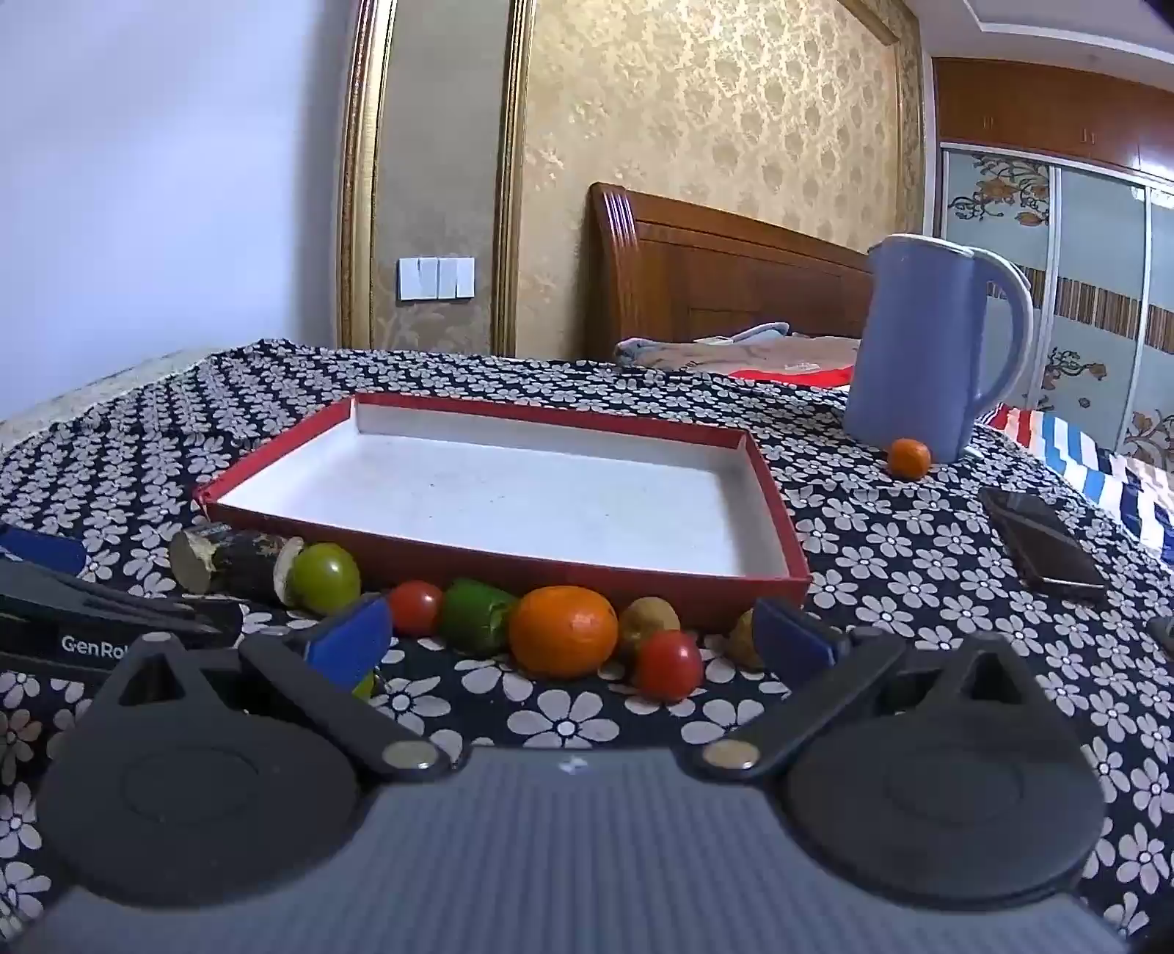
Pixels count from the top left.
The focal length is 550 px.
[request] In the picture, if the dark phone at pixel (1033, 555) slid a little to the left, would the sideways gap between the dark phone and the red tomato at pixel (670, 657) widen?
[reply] No
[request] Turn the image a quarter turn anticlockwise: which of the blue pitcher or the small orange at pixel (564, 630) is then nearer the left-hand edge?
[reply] The blue pitcher
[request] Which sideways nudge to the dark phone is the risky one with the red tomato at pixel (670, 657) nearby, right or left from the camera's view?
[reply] Left
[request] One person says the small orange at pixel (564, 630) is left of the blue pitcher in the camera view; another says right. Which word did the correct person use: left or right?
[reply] Left
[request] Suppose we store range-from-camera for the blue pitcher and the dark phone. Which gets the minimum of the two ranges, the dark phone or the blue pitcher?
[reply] The dark phone
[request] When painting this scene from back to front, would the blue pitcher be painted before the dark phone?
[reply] Yes
